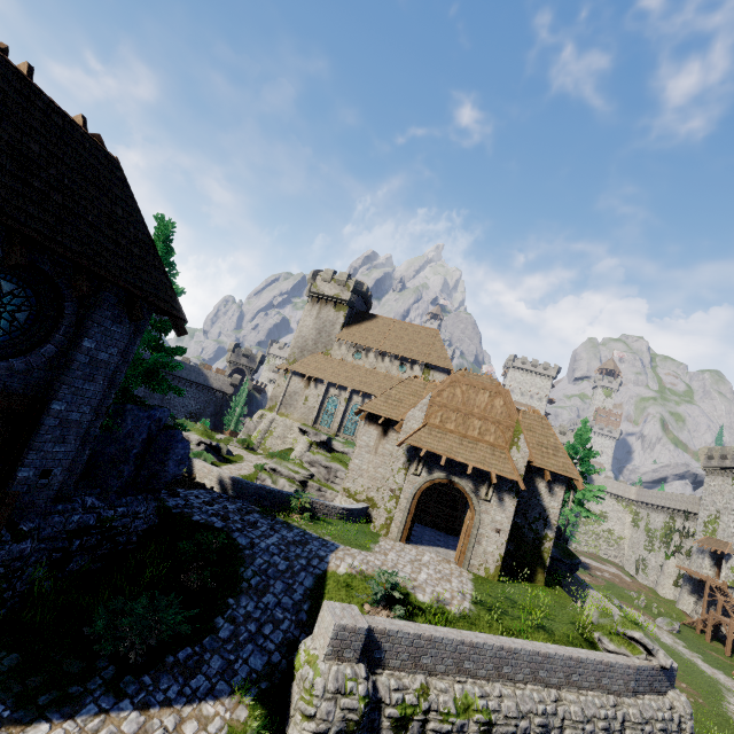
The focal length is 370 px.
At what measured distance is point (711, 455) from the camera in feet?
170

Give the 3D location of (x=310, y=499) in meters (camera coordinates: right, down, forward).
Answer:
(-2.67, 6.23, 17.27)

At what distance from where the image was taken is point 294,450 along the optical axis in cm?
4038

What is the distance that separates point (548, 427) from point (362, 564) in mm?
14487

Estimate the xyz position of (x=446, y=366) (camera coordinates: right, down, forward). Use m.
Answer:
(9.54, -0.07, 43.94)

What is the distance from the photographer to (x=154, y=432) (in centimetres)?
1172

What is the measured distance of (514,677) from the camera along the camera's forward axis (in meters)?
11.2

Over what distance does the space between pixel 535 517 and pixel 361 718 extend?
49.1 feet

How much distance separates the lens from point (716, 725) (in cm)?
2192

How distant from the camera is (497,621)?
13.2 m

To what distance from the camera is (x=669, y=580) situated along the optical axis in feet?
190

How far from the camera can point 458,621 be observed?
1252 cm

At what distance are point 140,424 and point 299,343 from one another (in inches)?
1504

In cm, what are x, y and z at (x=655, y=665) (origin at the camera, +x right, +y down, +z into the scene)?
(1080, 1119, 1374)

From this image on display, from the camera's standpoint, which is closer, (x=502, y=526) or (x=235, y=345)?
(x=502, y=526)

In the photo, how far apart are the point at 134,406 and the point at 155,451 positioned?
157 centimetres

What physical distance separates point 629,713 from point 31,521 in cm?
1893

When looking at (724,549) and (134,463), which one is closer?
(134,463)

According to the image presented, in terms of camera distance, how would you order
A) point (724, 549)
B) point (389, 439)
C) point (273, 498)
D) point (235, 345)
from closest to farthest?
point (273, 498) → point (389, 439) → point (724, 549) → point (235, 345)

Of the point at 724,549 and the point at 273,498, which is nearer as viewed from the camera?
the point at 273,498

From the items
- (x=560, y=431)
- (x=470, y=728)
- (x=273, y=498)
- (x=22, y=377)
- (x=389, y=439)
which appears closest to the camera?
(x=22, y=377)

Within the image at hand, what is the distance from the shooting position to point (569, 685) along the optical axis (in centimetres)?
1198

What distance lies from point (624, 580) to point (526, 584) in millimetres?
59770
